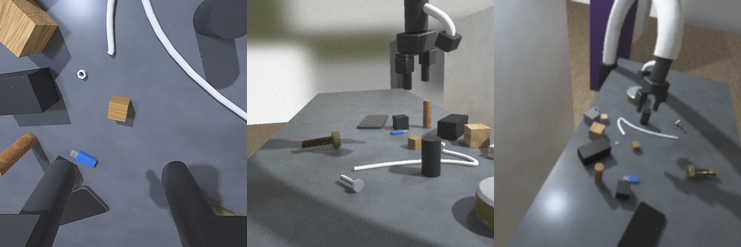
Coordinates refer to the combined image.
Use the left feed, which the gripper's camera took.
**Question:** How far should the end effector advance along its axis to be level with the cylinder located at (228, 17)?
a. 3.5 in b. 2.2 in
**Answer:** b

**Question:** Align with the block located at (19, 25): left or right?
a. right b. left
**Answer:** b

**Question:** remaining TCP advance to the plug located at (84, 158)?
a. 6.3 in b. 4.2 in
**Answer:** a

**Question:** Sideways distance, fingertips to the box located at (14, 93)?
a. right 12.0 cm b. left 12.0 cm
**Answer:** b

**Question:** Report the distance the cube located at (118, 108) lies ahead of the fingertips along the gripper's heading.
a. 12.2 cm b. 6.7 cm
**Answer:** a

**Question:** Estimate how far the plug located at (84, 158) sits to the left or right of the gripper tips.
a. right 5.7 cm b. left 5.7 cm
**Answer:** b

